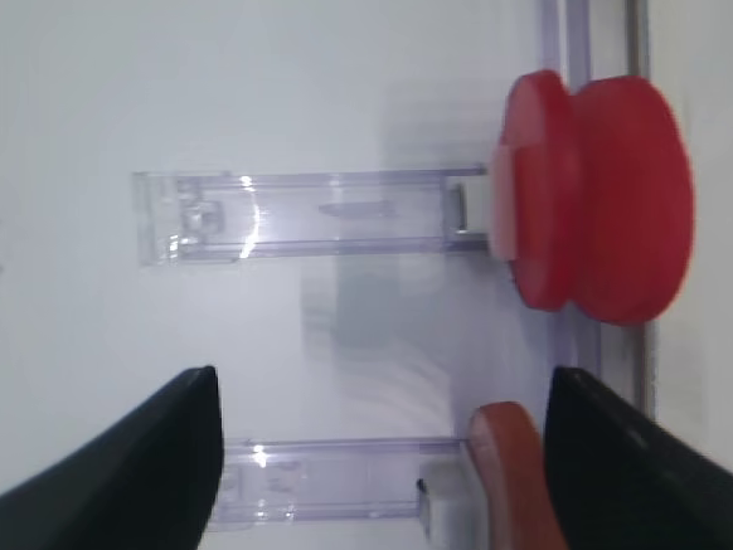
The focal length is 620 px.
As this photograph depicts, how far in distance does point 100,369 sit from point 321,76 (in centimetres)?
15.3

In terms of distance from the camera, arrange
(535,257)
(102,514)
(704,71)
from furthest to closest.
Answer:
(704,71), (535,257), (102,514)

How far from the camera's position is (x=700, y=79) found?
0.247 m

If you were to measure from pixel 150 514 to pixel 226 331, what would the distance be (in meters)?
0.174

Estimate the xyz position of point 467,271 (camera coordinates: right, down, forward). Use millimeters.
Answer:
(43, -2, 258)

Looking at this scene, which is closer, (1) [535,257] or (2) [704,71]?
(1) [535,257]

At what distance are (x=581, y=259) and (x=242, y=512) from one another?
0.587 feet

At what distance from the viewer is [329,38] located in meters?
0.247

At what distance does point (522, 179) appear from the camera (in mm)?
204

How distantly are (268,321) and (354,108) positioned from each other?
0.095 m

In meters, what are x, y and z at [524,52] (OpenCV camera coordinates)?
(0.064, -0.091, 0.247)

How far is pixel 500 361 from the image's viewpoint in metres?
0.261

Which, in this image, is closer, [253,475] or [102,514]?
[102,514]

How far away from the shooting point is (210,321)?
261mm

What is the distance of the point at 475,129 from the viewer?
25.0cm

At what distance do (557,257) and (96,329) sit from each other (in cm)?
18.8

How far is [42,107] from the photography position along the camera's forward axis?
0.251 m

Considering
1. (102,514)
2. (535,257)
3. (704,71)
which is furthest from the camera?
(704,71)

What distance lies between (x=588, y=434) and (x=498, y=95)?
181 millimetres

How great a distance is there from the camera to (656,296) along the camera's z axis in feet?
0.596

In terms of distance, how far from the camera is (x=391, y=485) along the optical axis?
0.876ft

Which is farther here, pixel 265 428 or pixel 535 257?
pixel 265 428

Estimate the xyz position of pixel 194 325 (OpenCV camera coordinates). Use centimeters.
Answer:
(-7.2, 2.1, 26.1)
